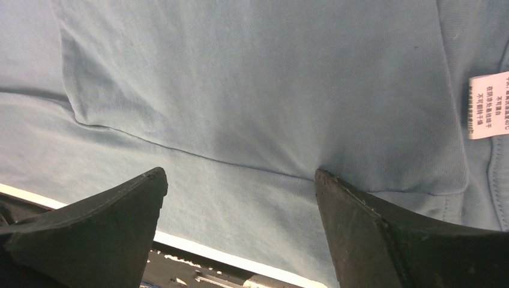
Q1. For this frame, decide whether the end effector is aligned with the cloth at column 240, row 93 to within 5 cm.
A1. Yes.

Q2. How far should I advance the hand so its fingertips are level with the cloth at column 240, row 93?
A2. Around 3.4 cm to go.

